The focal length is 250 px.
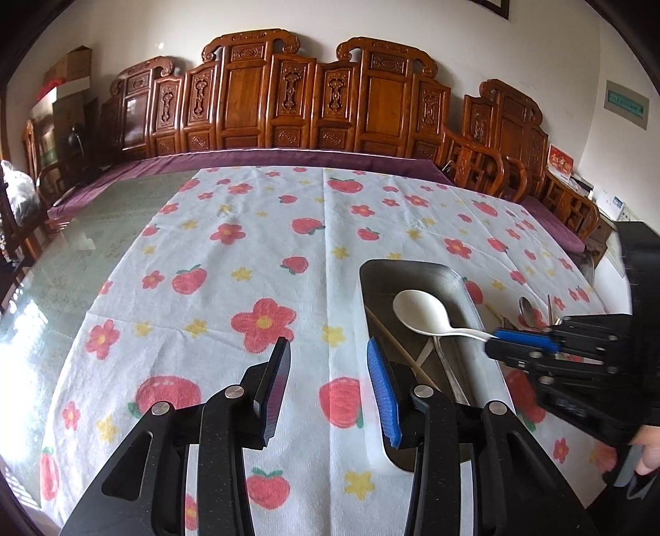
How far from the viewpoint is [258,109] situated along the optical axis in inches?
39.48

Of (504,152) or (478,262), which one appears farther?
(504,152)

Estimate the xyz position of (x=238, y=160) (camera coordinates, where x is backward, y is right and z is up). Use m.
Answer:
(-0.939, -0.385, 0.509)

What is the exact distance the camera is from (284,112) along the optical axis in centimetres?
102.2

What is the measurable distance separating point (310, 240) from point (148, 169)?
1.084 meters

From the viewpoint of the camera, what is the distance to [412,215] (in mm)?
464

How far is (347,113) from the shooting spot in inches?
40.75

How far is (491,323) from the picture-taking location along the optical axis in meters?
0.285

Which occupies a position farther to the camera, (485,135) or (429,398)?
(485,135)

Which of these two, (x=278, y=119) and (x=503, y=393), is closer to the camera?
(x=503, y=393)

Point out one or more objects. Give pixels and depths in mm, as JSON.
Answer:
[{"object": "metal spoon", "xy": [526, 309], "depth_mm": 290}, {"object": "metal tray", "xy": [468, 301], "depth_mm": 240}, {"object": "flowered cloth", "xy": [248, 256], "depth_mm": 336}, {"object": "white spoon", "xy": [421, 309], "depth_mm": 240}]

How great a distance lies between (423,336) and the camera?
262 millimetres

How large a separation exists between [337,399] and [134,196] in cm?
63.6

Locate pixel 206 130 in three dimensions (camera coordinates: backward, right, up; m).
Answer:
(-1.033, -0.637, 0.774)

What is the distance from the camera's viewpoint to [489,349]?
0.166m

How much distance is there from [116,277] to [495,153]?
109.1 cm

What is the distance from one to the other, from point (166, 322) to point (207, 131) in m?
1.221

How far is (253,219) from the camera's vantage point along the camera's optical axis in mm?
401
